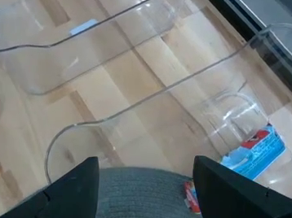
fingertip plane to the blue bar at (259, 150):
0.15 m
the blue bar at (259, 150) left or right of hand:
right
